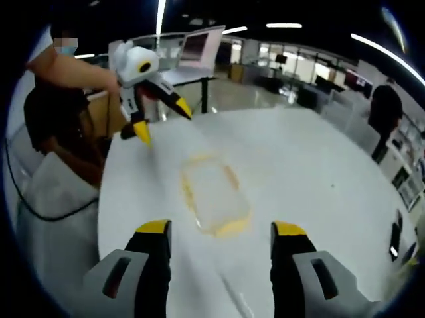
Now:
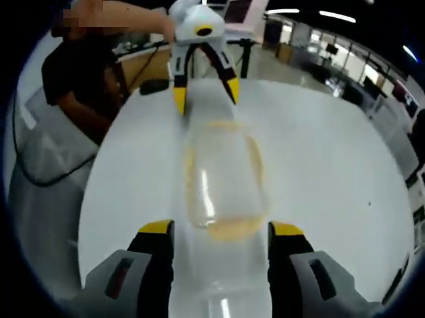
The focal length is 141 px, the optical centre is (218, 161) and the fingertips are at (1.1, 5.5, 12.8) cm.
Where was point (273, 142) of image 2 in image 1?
[242, 163]
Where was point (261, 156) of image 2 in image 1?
[236, 175]
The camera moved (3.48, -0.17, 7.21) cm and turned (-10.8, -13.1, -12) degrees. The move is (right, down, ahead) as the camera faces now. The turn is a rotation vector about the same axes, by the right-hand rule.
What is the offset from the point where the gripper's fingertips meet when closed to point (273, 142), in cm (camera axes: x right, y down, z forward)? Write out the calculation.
Same point in image 1: (242, 163)
Lens distortion: small
Without the rotation = (242, 163) rotated by (10.8, 13.1, 12) degrees = (279, 144)
Shift in x = 279 − 273 = 6 px, too small to triangulate
Estimated depth ≈ 24.7 cm
Right of the camera ≈ 10.4 cm
Down from the camera ≈ -3.5 cm
Offset = (right, down, depth) − fingertips = (10.4, -3.5, 24.7) − (1.1, 5.5, 12.8) = (9.3, -9.0, 11.9) cm
Between the fingers? no
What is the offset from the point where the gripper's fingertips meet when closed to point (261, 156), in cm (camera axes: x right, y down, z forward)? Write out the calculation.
Same point in image 1: (236, 175)
Lens distortion: small
Without the rotation = (236, 175) rotated by (10.8, 13.1, 12) degrees = (269, 156)
Shift in x = 269 − 261 = 8 px, too small to triangulate
Estimated depth ≈ 22.6 cm
Right of the camera ≈ 7.1 cm
Down from the camera ≈ -0.8 cm
Offset = (right, down, depth) − fingertips = (7.1, -0.8, 22.6) − (1.1, 5.5, 12.8) = (6.0, -6.3, 9.8) cm
Between the fingers? no
